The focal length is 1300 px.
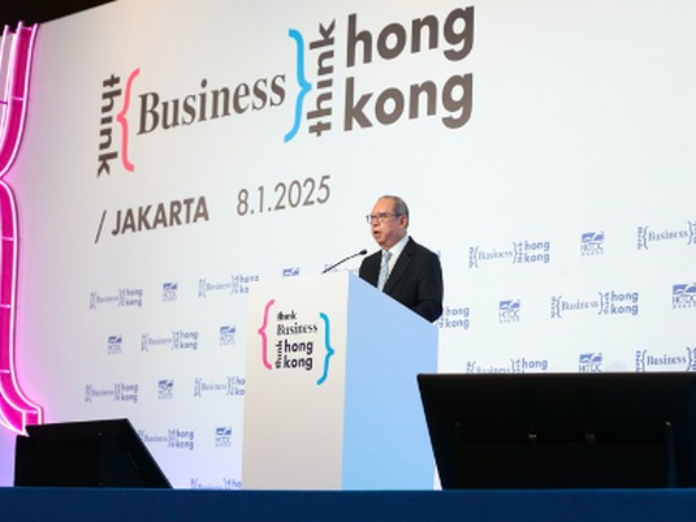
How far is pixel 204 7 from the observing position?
820cm

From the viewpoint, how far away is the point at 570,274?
20.3 ft

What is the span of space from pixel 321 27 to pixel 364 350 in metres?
3.45

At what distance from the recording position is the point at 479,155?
21.8 ft

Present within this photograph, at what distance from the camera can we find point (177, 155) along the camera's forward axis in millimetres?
8120

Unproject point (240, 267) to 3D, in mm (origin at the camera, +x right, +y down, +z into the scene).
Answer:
(-632, 38, 7645)

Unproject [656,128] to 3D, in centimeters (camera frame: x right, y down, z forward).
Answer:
(143, -61, 600)

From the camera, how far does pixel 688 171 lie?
586cm

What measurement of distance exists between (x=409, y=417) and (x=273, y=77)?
347cm

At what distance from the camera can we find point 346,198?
7.17 metres

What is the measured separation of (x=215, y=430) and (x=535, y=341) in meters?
2.19

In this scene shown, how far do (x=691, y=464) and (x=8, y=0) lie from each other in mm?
8366

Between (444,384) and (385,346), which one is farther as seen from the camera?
(385,346)

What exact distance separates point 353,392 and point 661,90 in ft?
8.18

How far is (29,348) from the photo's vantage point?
8849 mm

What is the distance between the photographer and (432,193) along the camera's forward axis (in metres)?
6.79

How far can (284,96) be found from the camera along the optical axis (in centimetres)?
758

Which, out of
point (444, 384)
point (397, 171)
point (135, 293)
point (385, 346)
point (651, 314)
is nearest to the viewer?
point (444, 384)

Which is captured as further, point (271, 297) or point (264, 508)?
point (271, 297)

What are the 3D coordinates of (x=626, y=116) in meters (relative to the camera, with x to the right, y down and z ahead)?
(1.31, -0.68, 6.11)

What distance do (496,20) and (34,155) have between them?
3.80 meters

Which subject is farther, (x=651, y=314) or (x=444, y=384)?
(x=651, y=314)

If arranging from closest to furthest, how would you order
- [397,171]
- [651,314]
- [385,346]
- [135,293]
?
[385,346]
[651,314]
[397,171]
[135,293]
